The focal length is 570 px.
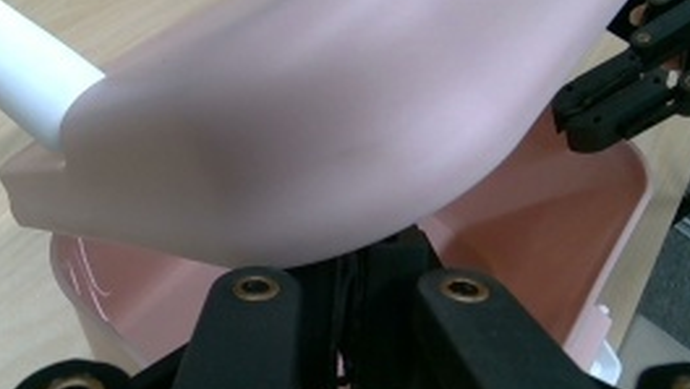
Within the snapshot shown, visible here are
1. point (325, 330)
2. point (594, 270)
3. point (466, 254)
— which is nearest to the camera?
point (325, 330)

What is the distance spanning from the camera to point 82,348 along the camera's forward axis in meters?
0.28

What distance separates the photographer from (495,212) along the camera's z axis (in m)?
0.35

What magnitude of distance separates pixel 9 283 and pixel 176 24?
0.22 metres

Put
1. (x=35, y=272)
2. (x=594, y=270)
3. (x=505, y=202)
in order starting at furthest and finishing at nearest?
(x=505, y=202)
(x=35, y=272)
(x=594, y=270)

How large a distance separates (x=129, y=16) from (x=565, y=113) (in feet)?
1.01

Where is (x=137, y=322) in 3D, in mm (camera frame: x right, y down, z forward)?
(-108, 67, 287)

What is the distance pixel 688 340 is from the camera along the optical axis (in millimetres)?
1182

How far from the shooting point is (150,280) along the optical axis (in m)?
0.29

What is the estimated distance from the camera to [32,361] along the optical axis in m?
0.27

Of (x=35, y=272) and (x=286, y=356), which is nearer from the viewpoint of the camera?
(x=286, y=356)

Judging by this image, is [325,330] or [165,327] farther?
[165,327]

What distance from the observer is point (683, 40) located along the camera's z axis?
0.26 metres

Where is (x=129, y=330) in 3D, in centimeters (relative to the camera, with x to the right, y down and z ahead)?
(-11.1, 7.0, 28.4)

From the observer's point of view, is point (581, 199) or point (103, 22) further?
point (103, 22)

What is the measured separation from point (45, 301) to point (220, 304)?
10.15 inches

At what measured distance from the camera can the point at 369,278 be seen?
8.5cm

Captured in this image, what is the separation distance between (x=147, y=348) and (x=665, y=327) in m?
1.16

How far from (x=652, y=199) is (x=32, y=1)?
48.0 cm

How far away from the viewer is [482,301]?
0.07 metres

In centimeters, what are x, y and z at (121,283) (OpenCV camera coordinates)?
(-11.4, 4.5, 27.9)

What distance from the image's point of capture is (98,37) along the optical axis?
38.1 centimetres
